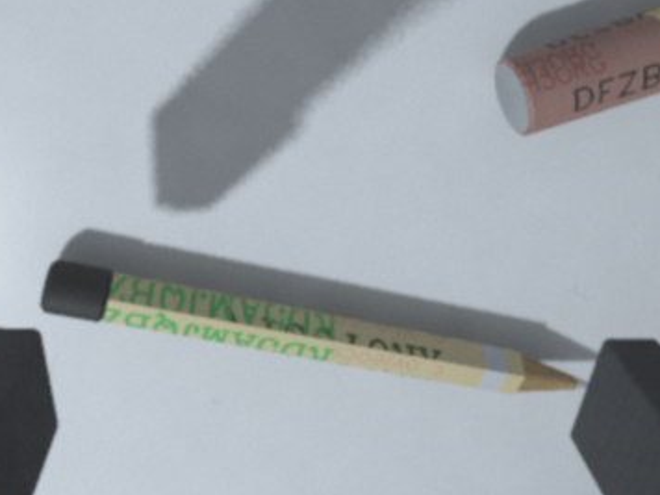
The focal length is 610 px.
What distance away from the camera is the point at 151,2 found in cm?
9.6

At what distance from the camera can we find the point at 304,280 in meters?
0.132

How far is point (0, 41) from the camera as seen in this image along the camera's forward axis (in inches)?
3.72

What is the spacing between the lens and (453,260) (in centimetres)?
13.6

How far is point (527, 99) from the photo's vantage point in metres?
0.104

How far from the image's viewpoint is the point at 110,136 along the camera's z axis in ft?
0.351

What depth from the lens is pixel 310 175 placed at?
119mm

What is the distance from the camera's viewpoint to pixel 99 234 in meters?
0.117

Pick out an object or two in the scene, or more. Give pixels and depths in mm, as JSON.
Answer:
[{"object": "pencil", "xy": [291, 330], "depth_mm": 126}]
